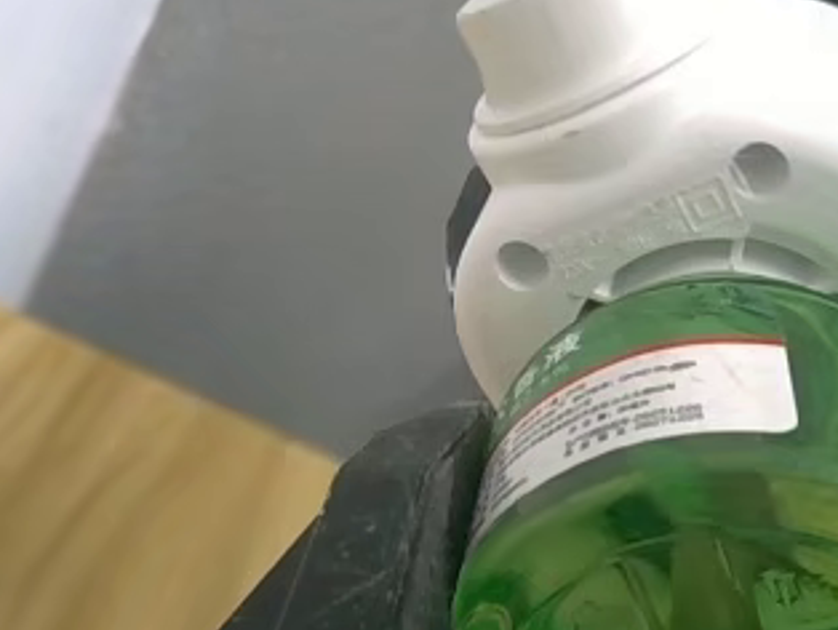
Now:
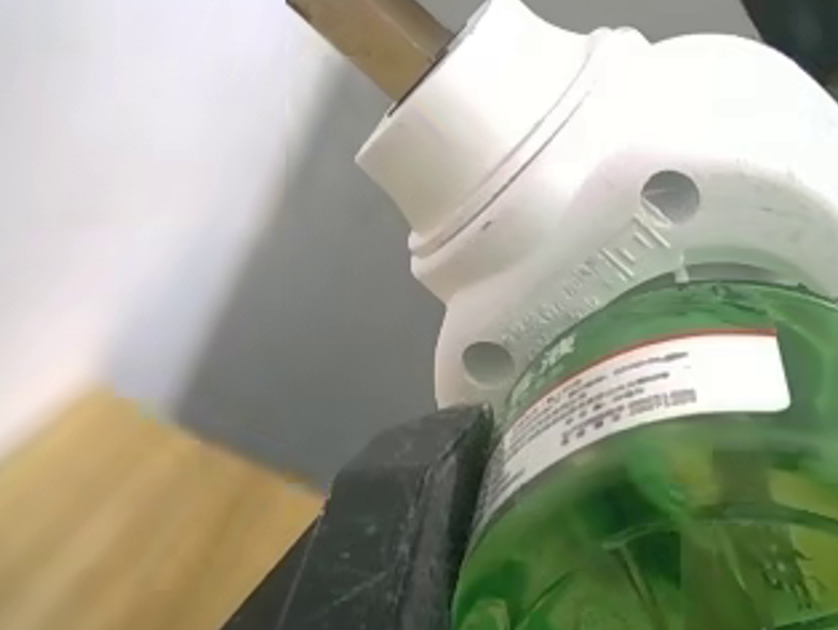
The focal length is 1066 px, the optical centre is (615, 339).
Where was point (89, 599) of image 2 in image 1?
out of view
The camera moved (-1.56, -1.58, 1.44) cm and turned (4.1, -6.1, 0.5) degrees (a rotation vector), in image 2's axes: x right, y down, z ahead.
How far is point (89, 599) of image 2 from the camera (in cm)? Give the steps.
Match in image 1: out of view, so can't triangulate
Estimated depth: about 41.1 cm
